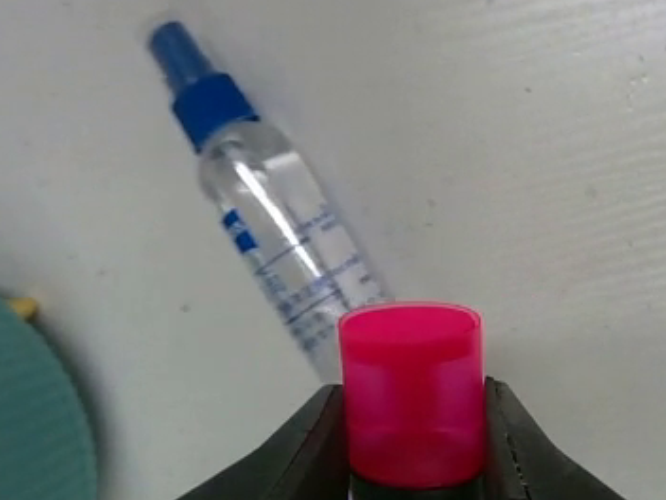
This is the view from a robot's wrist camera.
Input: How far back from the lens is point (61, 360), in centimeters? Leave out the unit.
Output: 29.5
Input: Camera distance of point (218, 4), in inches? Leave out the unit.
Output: 10.1
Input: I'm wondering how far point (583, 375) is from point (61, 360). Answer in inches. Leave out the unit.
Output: 7.6
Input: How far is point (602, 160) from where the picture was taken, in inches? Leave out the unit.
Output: 8.7
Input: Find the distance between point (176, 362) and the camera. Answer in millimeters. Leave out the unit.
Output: 278
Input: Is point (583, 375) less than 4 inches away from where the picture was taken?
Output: no
